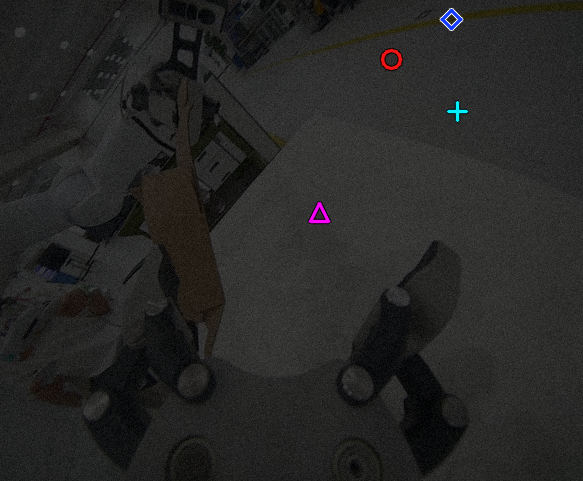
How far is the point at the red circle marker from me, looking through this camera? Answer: Roughly 1.646 m.
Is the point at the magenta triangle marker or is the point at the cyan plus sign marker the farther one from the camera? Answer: The point at the cyan plus sign marker.
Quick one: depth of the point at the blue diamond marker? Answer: Roughly 1.384 m.
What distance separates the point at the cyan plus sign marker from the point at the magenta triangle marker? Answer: Roughly 1.166 m.
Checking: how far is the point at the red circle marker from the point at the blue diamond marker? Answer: Roughly 0.462 m.
